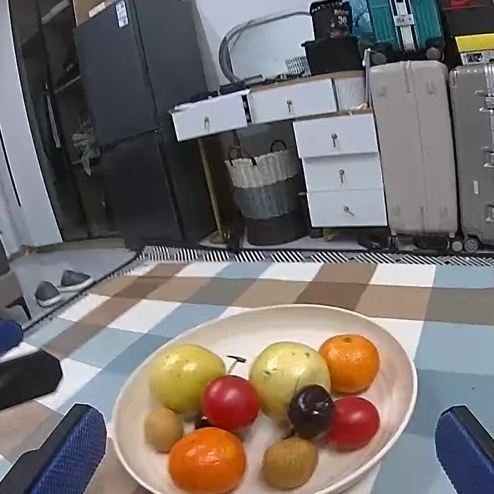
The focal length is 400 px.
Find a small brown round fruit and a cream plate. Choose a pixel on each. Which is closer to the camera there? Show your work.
Small brown round fruit: pixel (290, 462), depth ≈ 21.9 cm
Cream plate: pixel (243, 335), depth ≈ 38.8 cm
Comparison: 21.9 < 38.8
Closer to the camera: small brown round fruit
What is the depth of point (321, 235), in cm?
222.4
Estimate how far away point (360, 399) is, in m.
0.252
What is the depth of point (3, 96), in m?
2.774
